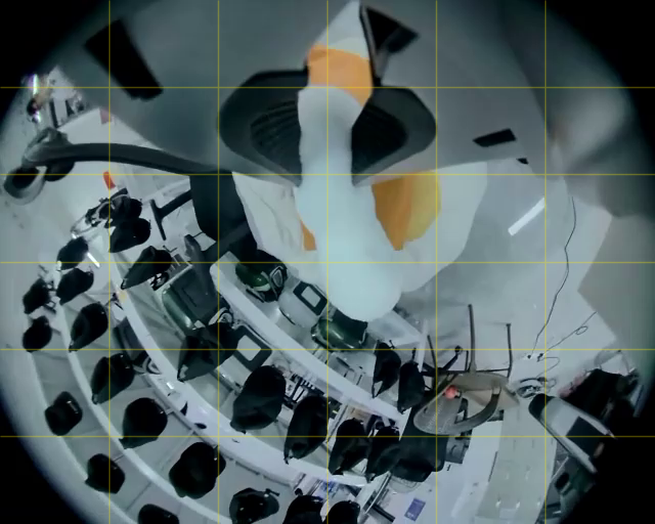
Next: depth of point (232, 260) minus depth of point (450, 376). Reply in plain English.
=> Measured from the camera, point (232, 260) sits behind point (450, 376) by 55.8 centimeters.
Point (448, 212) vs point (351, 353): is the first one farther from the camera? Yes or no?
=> no
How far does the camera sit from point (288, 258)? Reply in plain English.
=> From where the picture was taken, point (288, 258) is about 64.0 centimeters away.
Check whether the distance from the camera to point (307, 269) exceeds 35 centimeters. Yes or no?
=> yes
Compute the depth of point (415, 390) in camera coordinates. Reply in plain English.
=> From the viewpoint of this photo, point (415, 390) is 54.9 centimeters away.
